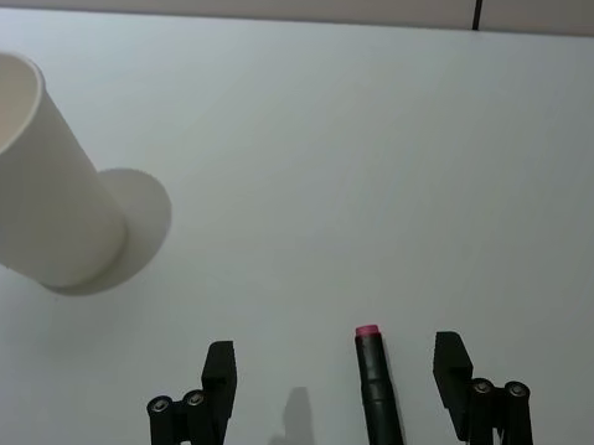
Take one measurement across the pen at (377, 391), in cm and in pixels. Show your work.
Real size ≈ 1.6 cm
Edges: (361, 395), (393, 389)
Size in pixels = √((393 − 361)² + (395 − 389)²) = 33 px
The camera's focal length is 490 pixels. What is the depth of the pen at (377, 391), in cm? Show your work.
Depth = focal length × real size ÷ size in pixels = 490 × 1.6 ÷ 33 = 23.8 cm
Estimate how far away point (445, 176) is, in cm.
32.3
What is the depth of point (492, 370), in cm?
25.7
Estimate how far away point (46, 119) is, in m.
0.222
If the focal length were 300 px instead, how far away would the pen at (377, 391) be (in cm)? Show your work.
Depth = focal length × real size ÷ size in pixels = 300 × 1.6 ÷ 33 = 14.5 cm
